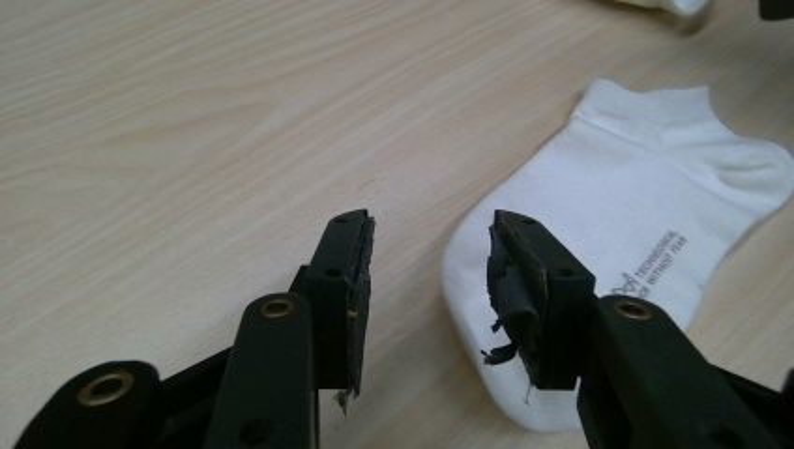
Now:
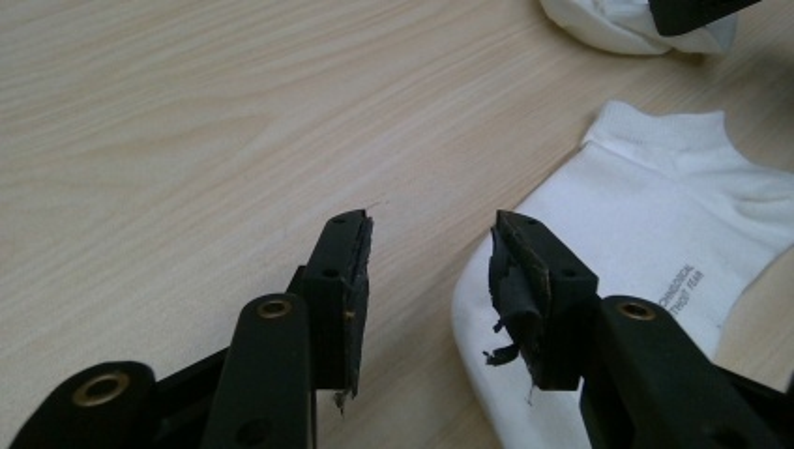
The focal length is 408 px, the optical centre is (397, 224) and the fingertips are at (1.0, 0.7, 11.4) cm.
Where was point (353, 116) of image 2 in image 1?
[350, 101]
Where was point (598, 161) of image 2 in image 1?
[584, 136]
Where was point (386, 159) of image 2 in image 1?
[382, 140]
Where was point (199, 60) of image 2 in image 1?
[205, 55]
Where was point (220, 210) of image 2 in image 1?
[226, 189]
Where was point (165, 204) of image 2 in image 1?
[177, 185]
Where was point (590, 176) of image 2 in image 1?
[577, 150]
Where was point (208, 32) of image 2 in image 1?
[213, 29]
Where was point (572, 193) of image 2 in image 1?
[559, 166]
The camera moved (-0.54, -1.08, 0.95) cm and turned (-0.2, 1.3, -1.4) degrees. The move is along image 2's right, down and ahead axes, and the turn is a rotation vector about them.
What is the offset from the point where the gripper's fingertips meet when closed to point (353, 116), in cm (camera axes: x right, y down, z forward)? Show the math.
Match in image 1: (350, 101)
Lens distortion: small
Corrected for the turn = (350, 101) rotated by (0.2, -1.3, 1.4) degrees = (344, 98)
Parallax in y = 98 - 116 = -18 px
Pixels from centre = 98 - 224 = -126 px
Depth = (focal length * move down - pixels from centre * move ahead) / parallax = (408 * (-1.08) - (-126) * 0.95) / (-18) = (-440.64 - (-119.7)) / (-18) = -320.94 / (-18) = 17.8 cm
Right of the camera = (x - centre x) * depth / focal length = (353 - 397) * 17.8 / 408 = -1.9 cm
Down from the camera = (y - centre y) * depth / focal length = (116 - 224) * 17.8 / 408 = -4.7 cm
Offset = (right, down, depth) - fingertips = (-1.9, -4.7, 17.8) - (1.0, 0.7, 11.4) = (-2.9, -5.4, 6.4) cm
Between the fingers? no
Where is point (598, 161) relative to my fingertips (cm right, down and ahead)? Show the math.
Match in image 1: (584, 136)
Lens distortion: small
Corrected for the turn = (584, 136) rotated by (0.2, -1.3, 1.4) degrees = (575, 140)
Parallax in x = 575 - 598 = -23 px
Pixels from centre = 575 - 397 = 178 px
Depth = (focal length * move right - pixels from centre * move ahead) / parallax = (408 * (-0.54) - 178 * 0.95) / (-23) = (-220.32 - 169.1) / (-23) = -389.42 / (-23) = 16.9 cm
Right of the camera = (x - centre x) * depth / focal length = (598 - 397) * 16.9 / 408 = 8.3 cm
Down from the camera = (y - centre y) * depth / focal length = (161 - 224) * 16.9 / 408 = -2.6 cm
Offset = (right, down, depth) - fingertips = (8.3, -2.6, 16.9) - (1.0, 0.7, 11.4) = (7.3, -3.3, 5.5) cm
Between the fingers? no
